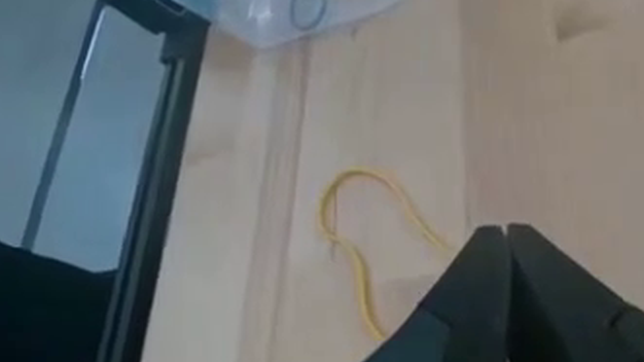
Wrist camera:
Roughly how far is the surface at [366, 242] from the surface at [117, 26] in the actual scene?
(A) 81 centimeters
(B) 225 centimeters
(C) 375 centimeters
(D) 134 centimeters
B
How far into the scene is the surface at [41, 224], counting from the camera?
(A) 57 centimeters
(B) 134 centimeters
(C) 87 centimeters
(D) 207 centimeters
D
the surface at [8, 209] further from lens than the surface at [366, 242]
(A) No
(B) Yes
B
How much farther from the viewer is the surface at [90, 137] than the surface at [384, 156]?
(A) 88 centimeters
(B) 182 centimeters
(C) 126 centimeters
B
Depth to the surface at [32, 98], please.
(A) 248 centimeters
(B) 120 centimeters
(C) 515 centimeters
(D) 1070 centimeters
A
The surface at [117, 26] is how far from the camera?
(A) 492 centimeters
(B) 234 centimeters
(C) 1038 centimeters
B
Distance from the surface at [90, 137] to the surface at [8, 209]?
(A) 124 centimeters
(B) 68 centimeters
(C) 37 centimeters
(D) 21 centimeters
C
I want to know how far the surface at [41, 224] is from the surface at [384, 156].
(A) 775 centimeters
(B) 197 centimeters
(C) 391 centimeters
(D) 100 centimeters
B
